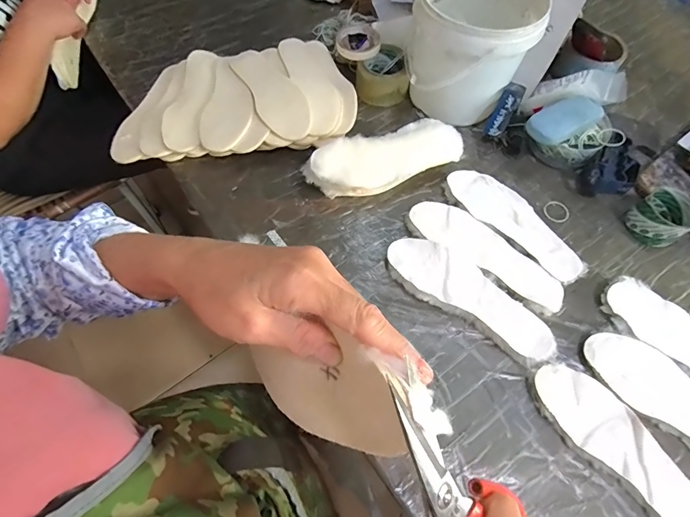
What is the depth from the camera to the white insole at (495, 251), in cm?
61.3
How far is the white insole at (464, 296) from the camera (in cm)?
57.9
